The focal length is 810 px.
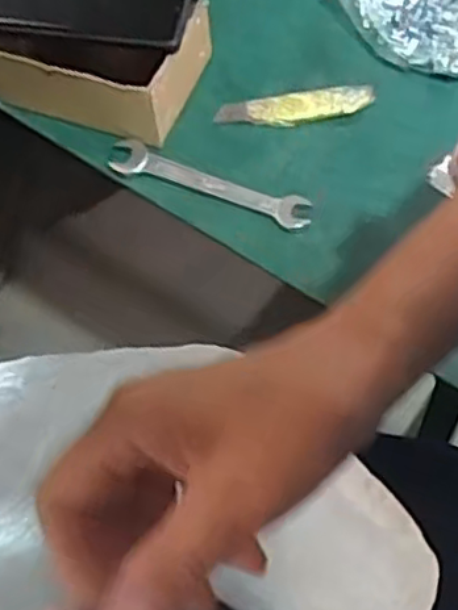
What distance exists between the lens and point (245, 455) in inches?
9.43

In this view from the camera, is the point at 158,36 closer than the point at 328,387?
No

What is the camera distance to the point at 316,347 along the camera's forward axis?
0.26 meters

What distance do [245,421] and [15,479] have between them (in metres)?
0.37

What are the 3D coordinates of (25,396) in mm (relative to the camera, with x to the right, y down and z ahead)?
(-116, 53, 470)

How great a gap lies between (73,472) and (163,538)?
0.04m

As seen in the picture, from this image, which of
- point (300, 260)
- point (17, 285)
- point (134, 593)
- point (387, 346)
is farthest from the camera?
point (17, 285)

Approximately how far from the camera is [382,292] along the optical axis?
0.27m

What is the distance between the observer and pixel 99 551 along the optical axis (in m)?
0.27

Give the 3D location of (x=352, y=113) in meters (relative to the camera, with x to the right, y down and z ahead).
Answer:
(0.084, -0.129, 0.550)

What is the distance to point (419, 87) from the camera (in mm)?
577

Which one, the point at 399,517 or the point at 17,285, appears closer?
the point at 399,517

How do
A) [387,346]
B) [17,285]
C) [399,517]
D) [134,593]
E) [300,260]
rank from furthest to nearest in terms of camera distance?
[17,285] → [300,260] → [399,517] → [387,346] → [134,593]

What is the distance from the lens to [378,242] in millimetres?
506

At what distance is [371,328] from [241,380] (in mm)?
47

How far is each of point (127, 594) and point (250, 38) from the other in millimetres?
462

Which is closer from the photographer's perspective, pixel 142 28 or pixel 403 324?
pixel 403 324

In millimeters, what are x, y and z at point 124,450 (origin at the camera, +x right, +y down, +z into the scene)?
(-33, 46, 254)

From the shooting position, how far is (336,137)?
547mm

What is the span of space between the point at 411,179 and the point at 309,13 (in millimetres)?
162

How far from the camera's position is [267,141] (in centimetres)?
55.1

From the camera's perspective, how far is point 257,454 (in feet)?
0.79

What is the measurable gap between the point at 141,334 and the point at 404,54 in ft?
2.62
